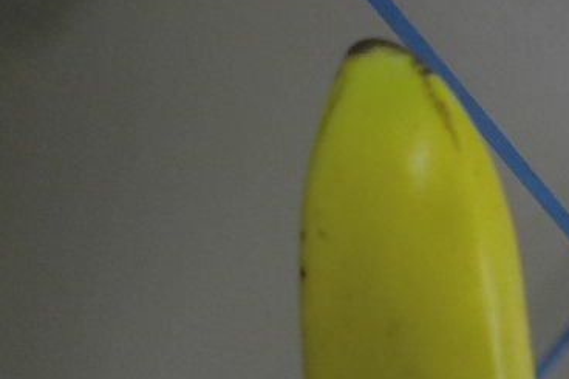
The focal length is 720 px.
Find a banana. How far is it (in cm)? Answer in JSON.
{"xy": [418, 364], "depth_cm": 14.4}
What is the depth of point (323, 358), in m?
0.15
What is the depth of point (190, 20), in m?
0.33
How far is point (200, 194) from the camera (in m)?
0.35
